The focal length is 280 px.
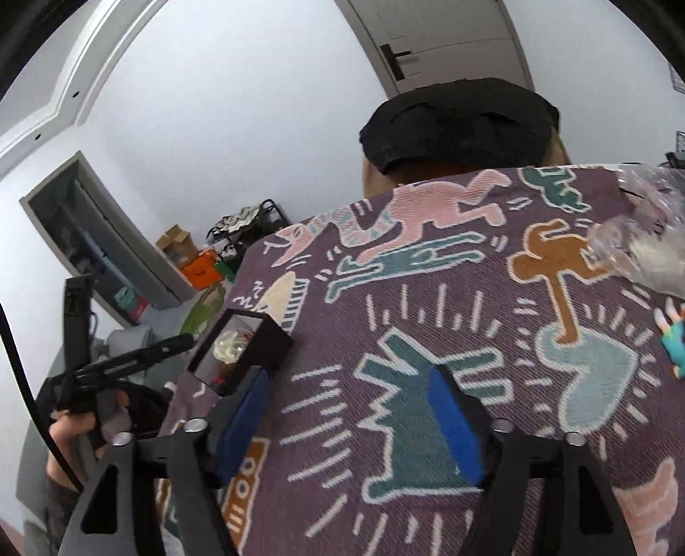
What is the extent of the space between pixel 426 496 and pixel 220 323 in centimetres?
34.5

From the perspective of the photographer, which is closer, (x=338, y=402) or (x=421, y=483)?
(x=421, y=483)

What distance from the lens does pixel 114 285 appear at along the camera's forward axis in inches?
108.49

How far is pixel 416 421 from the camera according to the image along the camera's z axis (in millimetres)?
213

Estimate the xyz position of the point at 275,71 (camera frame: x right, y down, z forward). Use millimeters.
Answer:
(-404, -1256, 1288)

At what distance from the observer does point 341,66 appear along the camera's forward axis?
1236mm

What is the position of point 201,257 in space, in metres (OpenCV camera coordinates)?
(-1.312, -0.207, 2.349)

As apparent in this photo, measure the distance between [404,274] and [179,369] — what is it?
5.302ft

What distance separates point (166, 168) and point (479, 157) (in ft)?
7.506

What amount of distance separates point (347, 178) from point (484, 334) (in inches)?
66.33

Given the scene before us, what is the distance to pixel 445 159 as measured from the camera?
0.568 m

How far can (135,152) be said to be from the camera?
1.701 metres

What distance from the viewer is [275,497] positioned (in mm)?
204

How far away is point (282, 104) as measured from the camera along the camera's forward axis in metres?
1.446

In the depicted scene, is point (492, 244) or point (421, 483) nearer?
point (421, 483)

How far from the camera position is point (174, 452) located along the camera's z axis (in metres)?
0.057

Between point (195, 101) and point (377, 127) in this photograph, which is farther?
point (195, 101)
